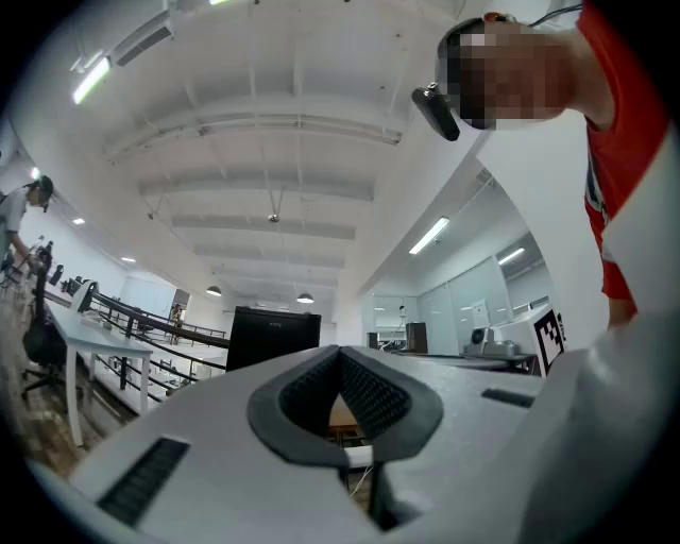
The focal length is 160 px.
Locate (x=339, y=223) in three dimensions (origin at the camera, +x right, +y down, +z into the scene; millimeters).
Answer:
(-5, -1178, 4002)

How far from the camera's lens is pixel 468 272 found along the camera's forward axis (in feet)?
9.515

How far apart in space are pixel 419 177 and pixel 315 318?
1675 millimetres

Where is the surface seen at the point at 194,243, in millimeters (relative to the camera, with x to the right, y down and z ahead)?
(-5185, -929, 4571)

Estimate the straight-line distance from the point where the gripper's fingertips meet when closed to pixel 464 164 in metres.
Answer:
1.468

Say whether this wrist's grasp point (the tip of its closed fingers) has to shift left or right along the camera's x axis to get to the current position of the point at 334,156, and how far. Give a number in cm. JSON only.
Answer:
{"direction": "left", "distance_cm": 9.9}

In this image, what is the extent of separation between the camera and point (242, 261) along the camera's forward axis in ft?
18.006

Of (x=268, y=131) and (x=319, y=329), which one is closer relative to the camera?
(x=319, y=329)

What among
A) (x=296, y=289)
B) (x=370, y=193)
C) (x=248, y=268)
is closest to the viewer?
(x=370, y=193)

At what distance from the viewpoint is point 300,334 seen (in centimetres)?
71.9

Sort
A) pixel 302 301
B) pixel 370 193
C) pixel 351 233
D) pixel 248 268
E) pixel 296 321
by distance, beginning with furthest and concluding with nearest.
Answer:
pixel 248 268 > pixel 302 301 > pixel 351 233 > pixel 370 193 > pixel 296 321

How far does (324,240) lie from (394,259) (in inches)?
110.40

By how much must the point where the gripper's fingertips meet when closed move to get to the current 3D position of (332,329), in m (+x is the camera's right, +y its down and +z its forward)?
(-0.358, 2.716, 6.978)

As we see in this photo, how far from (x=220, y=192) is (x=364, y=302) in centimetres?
424.8

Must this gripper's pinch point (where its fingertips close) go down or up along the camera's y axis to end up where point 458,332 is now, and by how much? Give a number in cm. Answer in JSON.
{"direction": "down", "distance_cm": 133.0}

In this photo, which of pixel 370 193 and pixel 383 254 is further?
pixel 370 193

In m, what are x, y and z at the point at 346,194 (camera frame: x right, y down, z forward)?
(0.140, -1.453, 2.944)

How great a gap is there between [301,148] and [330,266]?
383.0 cm

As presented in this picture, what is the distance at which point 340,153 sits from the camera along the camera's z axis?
89.92 inches

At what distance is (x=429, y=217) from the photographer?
56.58 inches

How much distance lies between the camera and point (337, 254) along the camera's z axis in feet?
17.481

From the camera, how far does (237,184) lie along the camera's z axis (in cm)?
264.0

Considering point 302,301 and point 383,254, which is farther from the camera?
point 302,301

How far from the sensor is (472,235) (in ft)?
9.072

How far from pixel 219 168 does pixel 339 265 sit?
433.9 cm

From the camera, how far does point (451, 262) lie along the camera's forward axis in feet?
10.925

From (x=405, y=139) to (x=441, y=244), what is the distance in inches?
97.13
